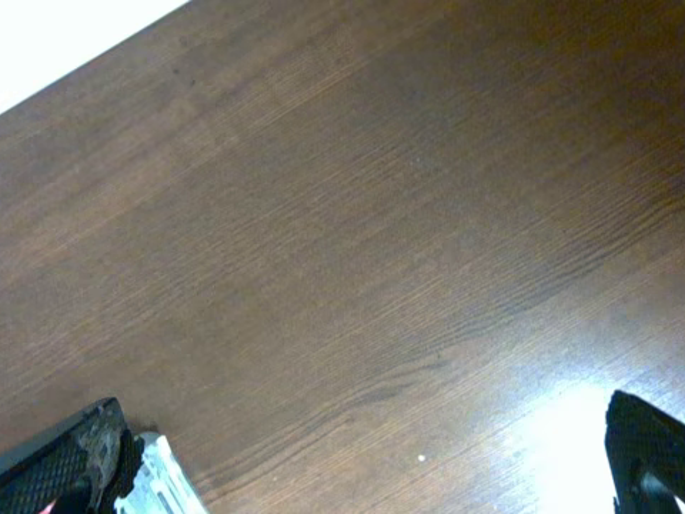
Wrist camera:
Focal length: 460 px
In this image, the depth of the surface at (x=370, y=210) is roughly 0.428 m.
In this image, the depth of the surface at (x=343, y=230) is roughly 0.428 m.
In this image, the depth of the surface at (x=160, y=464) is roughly 0.373 m.
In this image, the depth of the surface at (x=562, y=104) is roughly 0.429 m.
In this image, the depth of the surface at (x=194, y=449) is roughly 0.417 m.
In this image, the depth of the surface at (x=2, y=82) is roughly 0.421 m.
